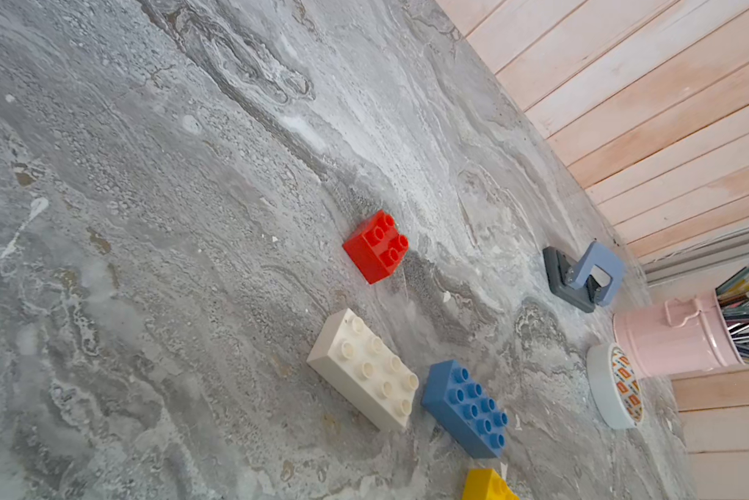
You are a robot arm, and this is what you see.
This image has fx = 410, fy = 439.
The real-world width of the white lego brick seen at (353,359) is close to 1.4 in.
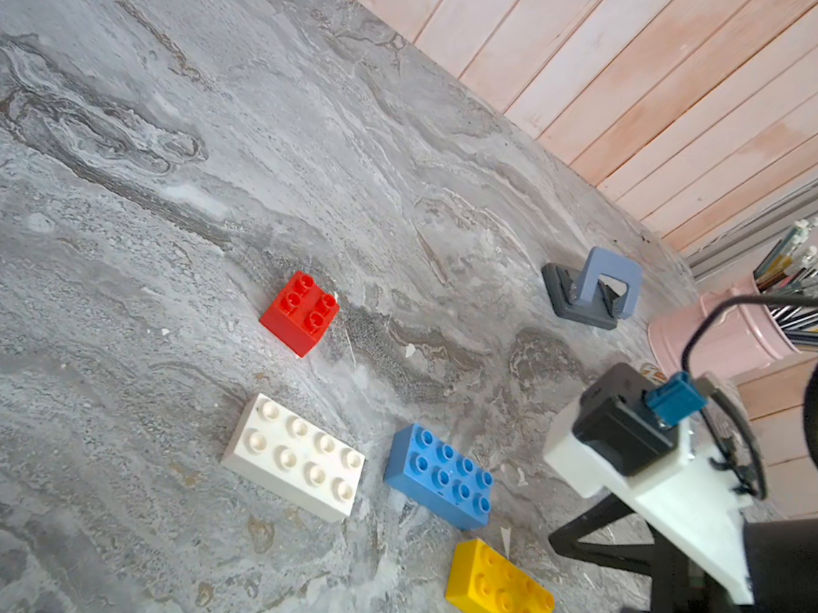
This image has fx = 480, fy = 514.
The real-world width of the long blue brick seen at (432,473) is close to 1.4 in.
